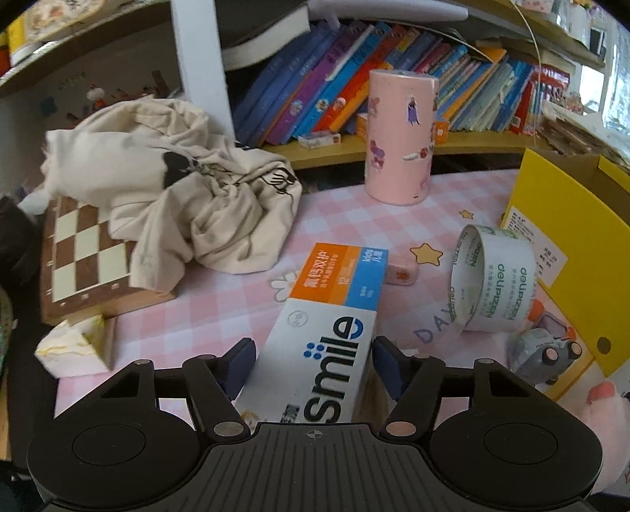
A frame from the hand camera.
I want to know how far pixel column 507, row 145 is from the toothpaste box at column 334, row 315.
About 21.9 in.

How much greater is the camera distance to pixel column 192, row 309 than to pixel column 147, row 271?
2.4 in more distance.

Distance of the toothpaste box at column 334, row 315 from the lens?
Approximately 6.3 in.

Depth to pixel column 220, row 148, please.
Pixel column 220, row 148 sits about 11.3 in away.

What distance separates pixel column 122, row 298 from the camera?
Somewhere near 8.6 in.

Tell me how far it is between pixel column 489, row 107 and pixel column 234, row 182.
~20.9 in

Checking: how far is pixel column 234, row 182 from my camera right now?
11.6 in or so.

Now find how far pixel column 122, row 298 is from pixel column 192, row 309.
Straight line: 2.7 in.

